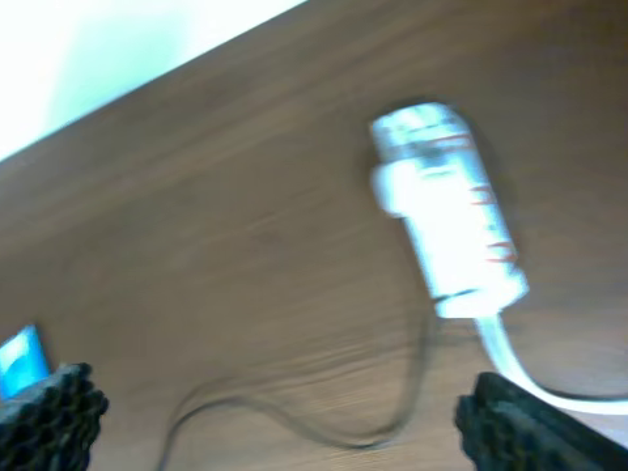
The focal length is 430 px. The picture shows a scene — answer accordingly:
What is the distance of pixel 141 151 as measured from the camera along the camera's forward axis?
21.15 inches

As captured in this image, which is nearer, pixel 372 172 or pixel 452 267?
pixel 452 267

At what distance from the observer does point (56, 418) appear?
0.248 feet

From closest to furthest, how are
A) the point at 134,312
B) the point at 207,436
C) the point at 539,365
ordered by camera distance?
the point at 539,365 < the point at 207,436 < the point at 134,312

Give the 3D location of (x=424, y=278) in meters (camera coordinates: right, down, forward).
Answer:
(0.107, 0.041, 0.422)

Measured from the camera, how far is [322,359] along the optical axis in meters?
0.433

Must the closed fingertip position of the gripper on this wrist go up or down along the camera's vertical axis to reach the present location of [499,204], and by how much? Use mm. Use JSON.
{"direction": "up", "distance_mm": 64}

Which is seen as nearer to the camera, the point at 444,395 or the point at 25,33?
the point at 444,395

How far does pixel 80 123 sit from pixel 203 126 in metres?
0.200

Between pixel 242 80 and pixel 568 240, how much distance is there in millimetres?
391

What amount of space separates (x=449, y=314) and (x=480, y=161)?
0.153 metres

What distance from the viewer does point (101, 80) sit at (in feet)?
1.715

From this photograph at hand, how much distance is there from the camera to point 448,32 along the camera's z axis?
46.1 cm

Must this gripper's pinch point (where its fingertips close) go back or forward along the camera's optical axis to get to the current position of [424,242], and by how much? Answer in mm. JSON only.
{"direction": "forward", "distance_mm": 309}

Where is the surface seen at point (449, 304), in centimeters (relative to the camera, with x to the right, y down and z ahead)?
(12.2, 6.2, 39.4)

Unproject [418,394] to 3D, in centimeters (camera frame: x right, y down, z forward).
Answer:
(9.7, 14.9, 40.5)

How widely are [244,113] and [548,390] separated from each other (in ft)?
1.388

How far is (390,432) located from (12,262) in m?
0.538

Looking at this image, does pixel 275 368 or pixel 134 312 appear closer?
pixel 275 368

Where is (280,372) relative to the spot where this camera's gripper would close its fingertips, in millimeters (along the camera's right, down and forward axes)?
(-29, 108, 347)

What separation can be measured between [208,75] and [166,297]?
11.14 inches

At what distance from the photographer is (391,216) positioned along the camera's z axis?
0.441m

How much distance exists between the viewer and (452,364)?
403 mm

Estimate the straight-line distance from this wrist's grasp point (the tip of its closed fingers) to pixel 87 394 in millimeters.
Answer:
42

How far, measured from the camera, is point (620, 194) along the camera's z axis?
0.393 meters

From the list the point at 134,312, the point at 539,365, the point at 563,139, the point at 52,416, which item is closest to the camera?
the point at 52,416

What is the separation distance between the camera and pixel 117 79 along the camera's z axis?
529 mm
